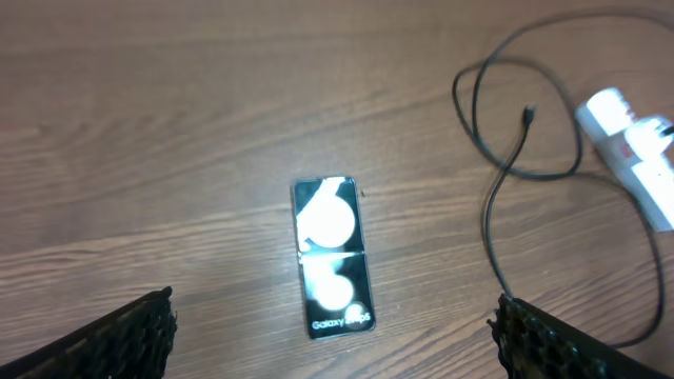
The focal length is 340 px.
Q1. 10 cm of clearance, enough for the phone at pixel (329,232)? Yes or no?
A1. yes

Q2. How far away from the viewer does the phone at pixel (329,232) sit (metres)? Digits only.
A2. 0.368

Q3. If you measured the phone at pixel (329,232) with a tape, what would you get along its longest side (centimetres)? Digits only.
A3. 16.3

